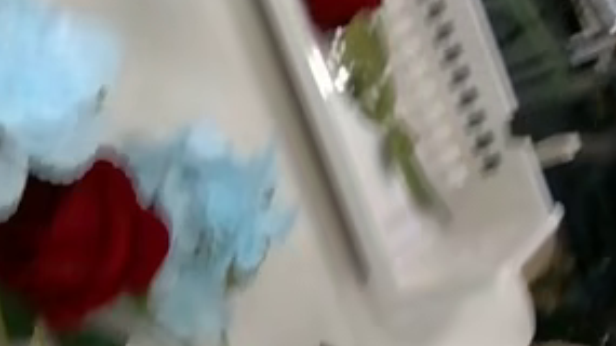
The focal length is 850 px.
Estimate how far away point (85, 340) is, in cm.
47.6
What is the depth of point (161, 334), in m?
0.538
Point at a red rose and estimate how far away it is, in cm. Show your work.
Pixel: (94, 241)
Opposite edges: (15, 291), (137, 198)
Span in pixels = √((137 − 15)² + (291 − 198)²) = 153 px
Real span ≈ 7.9 cm
Depth = focal length × real span / span in pixels = 850 × 7.9 / 153 = 43.9 cm
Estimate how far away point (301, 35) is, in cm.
71.9
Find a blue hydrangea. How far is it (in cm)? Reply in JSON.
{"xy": [219, 217], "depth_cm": 48.3}
